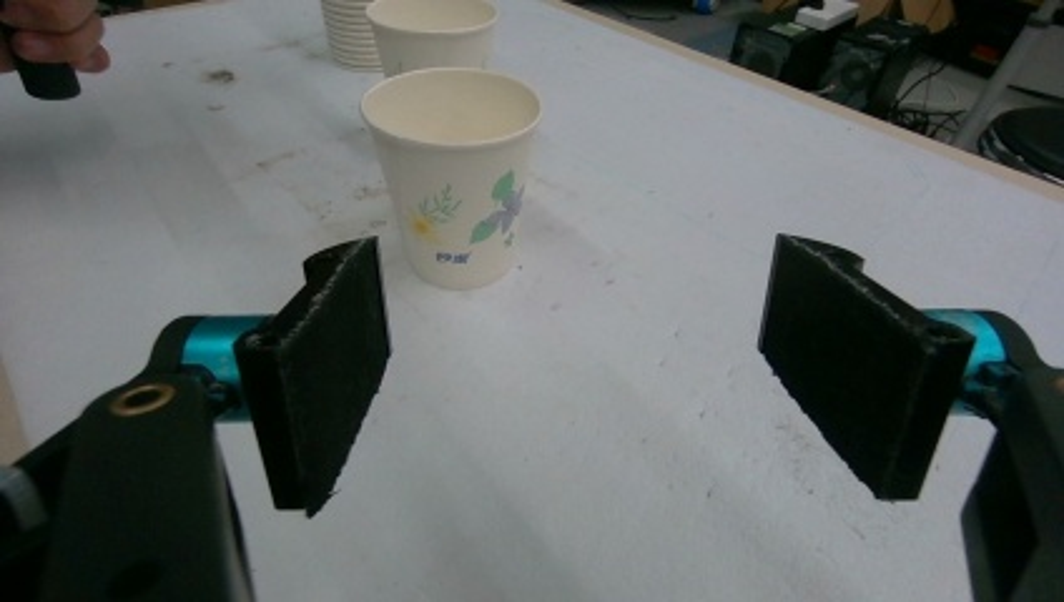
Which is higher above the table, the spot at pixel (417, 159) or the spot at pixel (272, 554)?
spot at pixel (417, 159)

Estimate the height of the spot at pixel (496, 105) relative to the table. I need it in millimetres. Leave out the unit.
70

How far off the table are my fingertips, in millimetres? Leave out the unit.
97

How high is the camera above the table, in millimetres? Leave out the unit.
180

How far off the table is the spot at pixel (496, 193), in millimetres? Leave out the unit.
55

